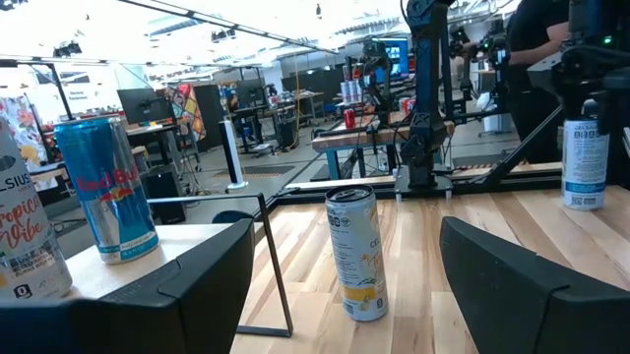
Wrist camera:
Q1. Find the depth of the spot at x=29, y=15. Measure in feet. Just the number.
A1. 14

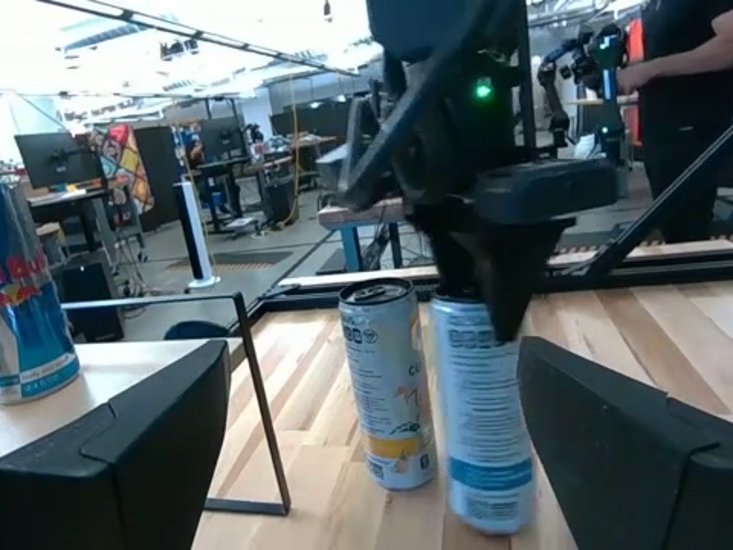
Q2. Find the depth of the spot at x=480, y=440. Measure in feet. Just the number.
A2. 1

